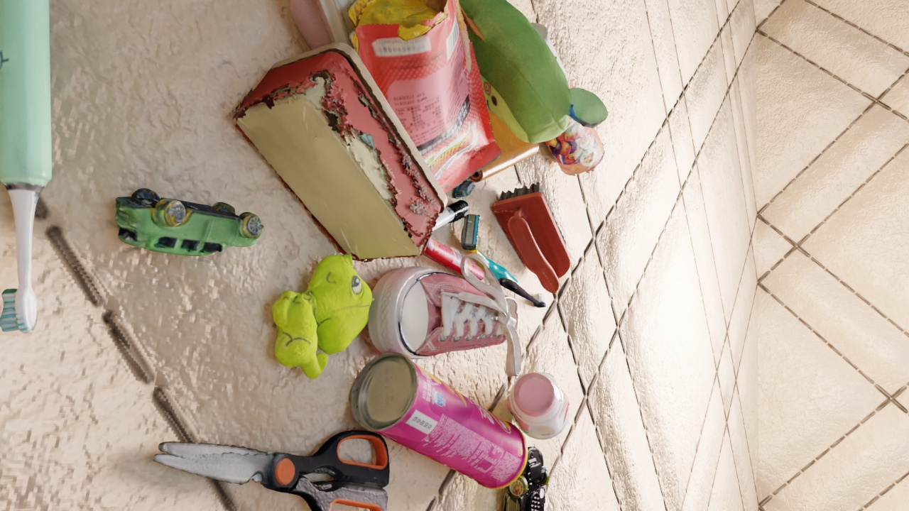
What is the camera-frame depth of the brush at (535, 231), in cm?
80.2
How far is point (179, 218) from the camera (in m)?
0.398
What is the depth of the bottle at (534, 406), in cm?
70.8
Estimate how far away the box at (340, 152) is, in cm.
50.3
